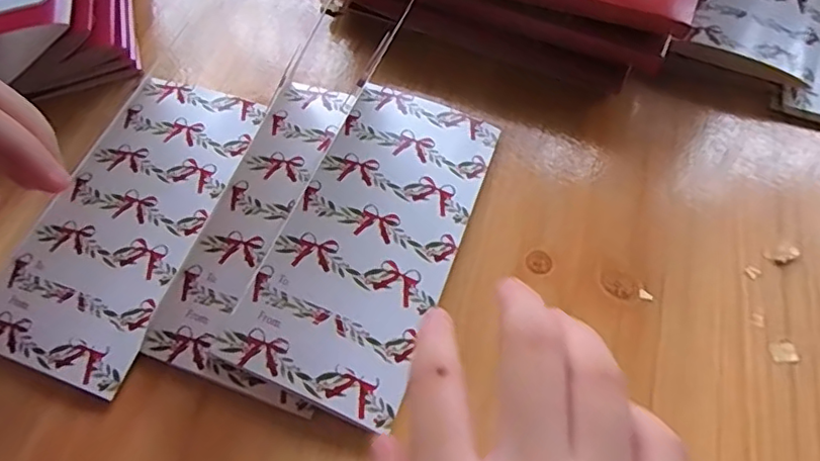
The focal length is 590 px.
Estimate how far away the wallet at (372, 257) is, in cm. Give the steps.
Edges: (439, 102), (297, 395)
True size: about 16.2 cm
Size in pixels = sqrt((439 - 297)^2 + (395 - 102)^2) = 326 px
Depth = focal length * true size / size in pixels = 590 * 16.2 / 326 = 29.3 cm
